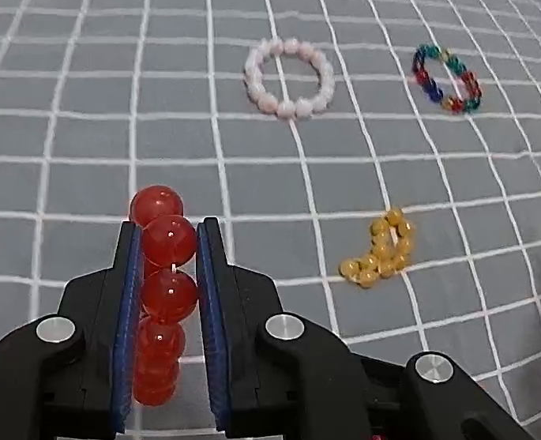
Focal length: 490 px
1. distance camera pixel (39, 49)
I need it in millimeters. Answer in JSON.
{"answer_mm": 293}
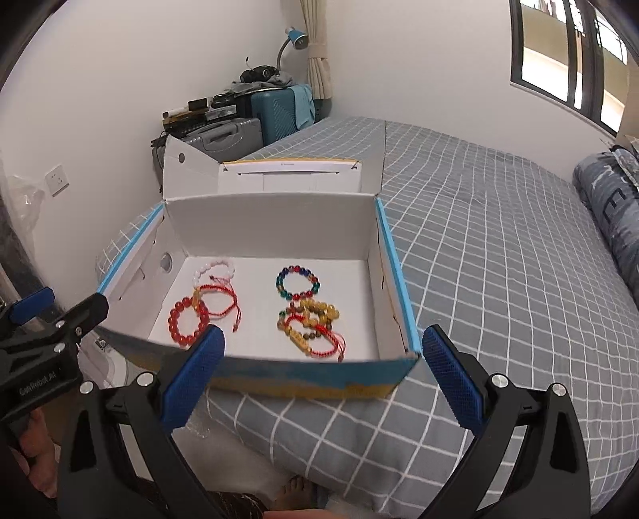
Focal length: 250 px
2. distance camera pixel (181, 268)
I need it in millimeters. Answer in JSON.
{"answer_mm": 375}
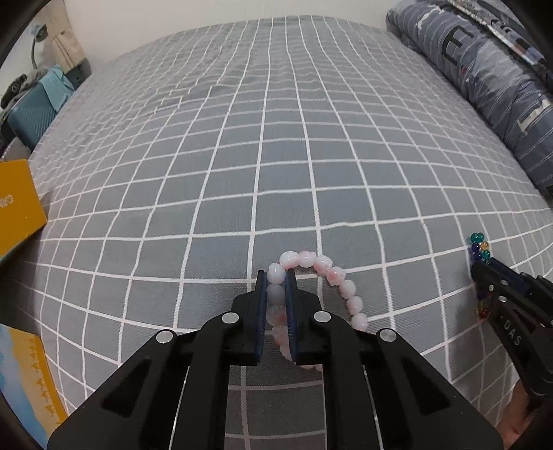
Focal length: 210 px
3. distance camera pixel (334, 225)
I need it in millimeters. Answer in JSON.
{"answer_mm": 158}
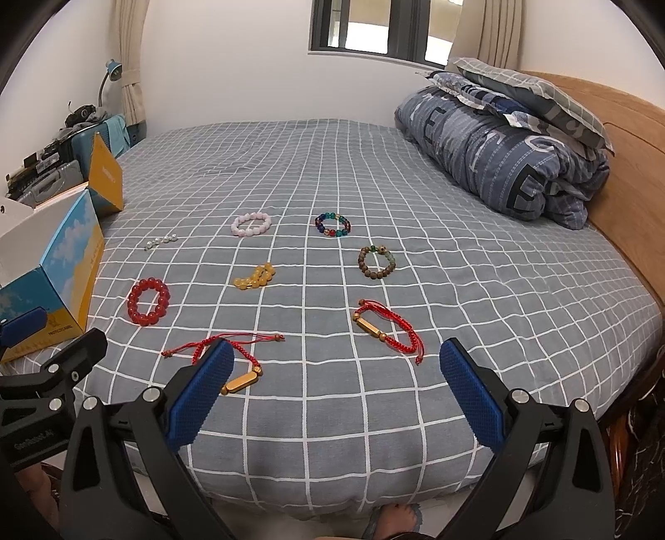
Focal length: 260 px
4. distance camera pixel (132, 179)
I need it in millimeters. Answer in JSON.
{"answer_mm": 641}
